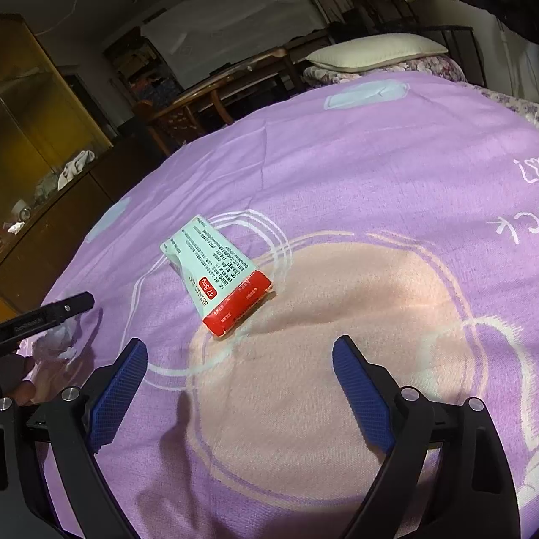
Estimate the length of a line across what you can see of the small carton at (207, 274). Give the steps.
Physical size ≈ 4.2 cm
Edge pixels: (189, 293), (236, 247)
Size in pixels = sqrt((236 - 189)^2 + (293 - 247)^2) = 66 px
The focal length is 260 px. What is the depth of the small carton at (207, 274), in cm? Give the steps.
Distance from the camera = focal length * physical size / size in pixels = 260 * 4.2 / 66 = 16.5 cm
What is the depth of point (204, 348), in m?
0.151
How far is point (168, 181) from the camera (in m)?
0.471
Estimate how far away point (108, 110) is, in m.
2.199
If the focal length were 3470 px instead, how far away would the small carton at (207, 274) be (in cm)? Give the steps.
Distance from the camera = focal length * physical size / size in pixels = 3470 * 4.2 / 66 = 220.8 cm
